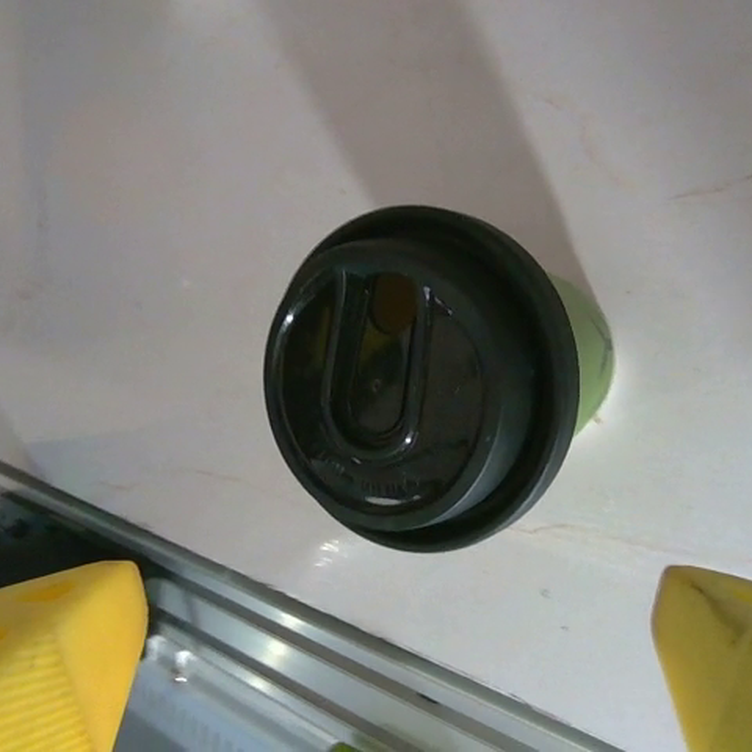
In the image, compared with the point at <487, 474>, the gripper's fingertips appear lower.
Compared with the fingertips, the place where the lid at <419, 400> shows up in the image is higher.
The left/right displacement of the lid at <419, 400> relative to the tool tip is 0.4 cm to the right.
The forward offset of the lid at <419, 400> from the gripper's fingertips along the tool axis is 5.4 cm.
